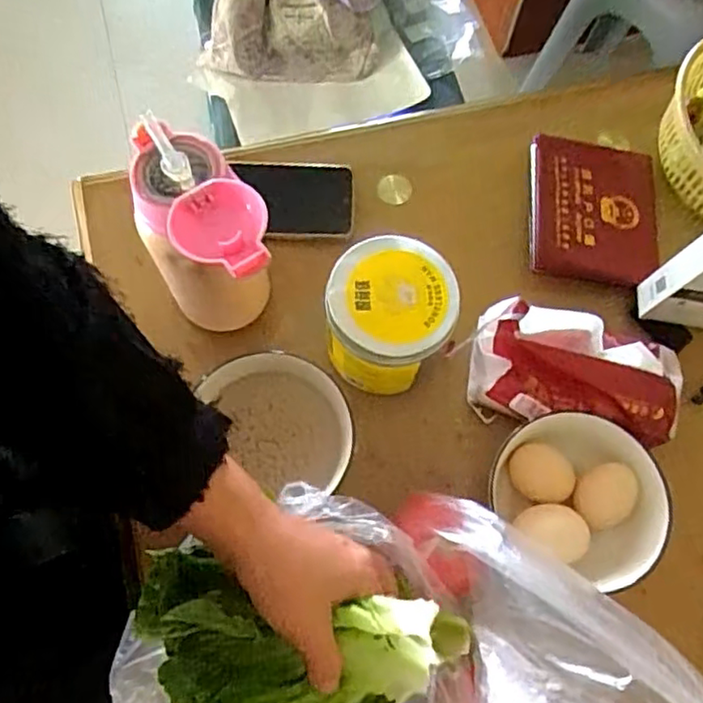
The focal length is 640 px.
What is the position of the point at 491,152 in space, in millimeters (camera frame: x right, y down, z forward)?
(134, -190, 614)

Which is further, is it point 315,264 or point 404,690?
point 315,264

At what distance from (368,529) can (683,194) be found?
0.441 metres

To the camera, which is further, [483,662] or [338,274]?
[338,274]

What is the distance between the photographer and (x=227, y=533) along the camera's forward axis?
1.039 feet

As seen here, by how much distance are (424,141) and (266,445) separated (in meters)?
0.337

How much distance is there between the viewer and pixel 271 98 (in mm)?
1080

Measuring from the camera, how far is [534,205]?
0.594 meters

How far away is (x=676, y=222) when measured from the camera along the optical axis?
650 millimetres

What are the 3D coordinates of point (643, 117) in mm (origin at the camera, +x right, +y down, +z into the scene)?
(298, -239, 654)

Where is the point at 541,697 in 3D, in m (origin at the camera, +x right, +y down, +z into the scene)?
(0.109, 0.199, 0.368)

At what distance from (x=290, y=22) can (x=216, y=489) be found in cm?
91.6

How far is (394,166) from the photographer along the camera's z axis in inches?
24.27

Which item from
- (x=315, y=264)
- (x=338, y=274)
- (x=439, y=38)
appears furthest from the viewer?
(x=439, y=38)

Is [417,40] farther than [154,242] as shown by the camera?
Yes

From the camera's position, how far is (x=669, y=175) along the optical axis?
0.600 meters

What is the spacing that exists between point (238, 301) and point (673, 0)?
117.8cm

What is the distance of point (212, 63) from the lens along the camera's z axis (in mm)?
1050

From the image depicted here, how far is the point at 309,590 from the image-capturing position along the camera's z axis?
1.055ft

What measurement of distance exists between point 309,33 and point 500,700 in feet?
3.228

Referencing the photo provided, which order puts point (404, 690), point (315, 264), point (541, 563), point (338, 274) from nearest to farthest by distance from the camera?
point (404, 690) < point (541, 563) < point (338, 274) < point (315, 264)

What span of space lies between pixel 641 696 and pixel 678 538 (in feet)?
0.680

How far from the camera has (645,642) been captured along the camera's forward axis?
381mm
